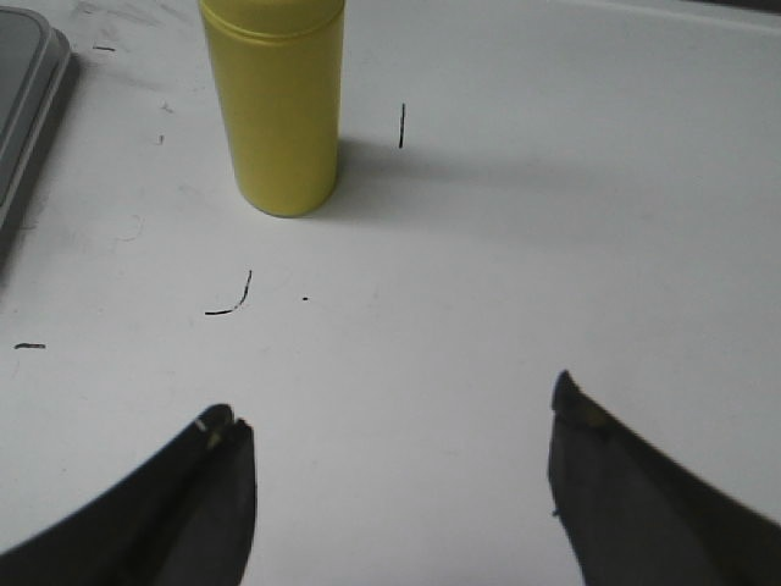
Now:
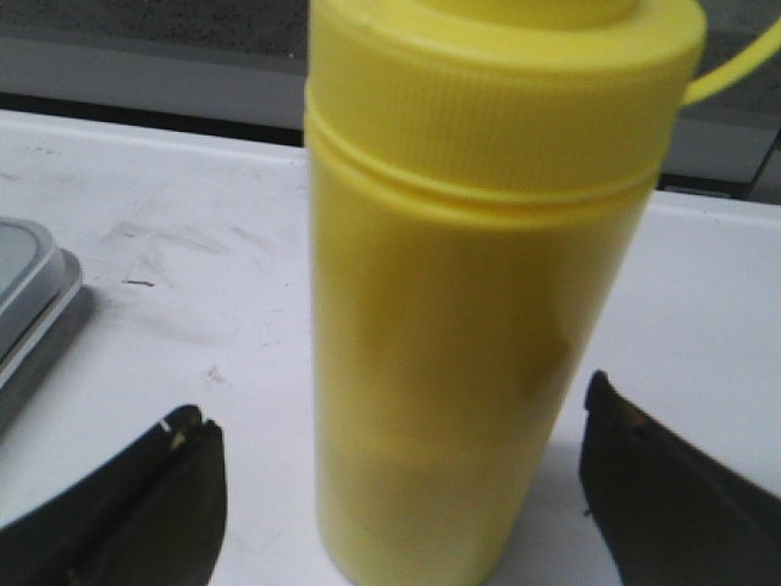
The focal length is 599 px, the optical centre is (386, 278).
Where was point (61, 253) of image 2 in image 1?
[54, 31]
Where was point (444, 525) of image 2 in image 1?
[287, 173]
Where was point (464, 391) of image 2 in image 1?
[277, 108]
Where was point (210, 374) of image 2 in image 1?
[164, 108]
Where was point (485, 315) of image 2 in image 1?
[276, 77]
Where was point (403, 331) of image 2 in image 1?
[246, 84]
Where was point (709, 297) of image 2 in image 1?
[483, 51]
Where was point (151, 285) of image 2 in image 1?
[113, 50]
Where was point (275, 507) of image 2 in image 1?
[212, 178]
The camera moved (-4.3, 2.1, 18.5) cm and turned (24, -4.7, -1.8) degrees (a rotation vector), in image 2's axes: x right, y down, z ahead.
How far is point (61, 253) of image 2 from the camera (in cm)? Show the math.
Match in image 1: (54, 31)
Lens distortion: small
With the camera's turn undone = (54, 31) rotated by (-24, 4.7, 1.8) degrees = (141, 290)
Disparity in x = 141 - 61 = 80 px
Pixels from centre = 141 - 386 = -245 px
Depth = (focal length * move right - pixels from centre * move ahead) / disparity = (599 * (-4.3) - (-245) * 18.5) / 80 = (-2575.7 - (-4532.5)) / 80 = 1956.8 / 80 = 24.5 cm
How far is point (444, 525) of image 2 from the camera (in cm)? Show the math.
Match in image 1: (287, 173)
Lens distortion: small
With the camera's turn undone = (287, 173) rotated by (-24, 4.7, 1.8) degrees = (336, 426)
Disparity in x = 336 - 444 = -108 px
Pixels from centre = 336 - 386 = -50 px
Depth = (focal length * move right - pixels from centre * move ahead) / disparity = (599 * (-4.3) - (-50) * 18.5) / (-108) = (-2575.7 - (-925)) / (-108) = -1650.7 / (-108) = 15.3 cm
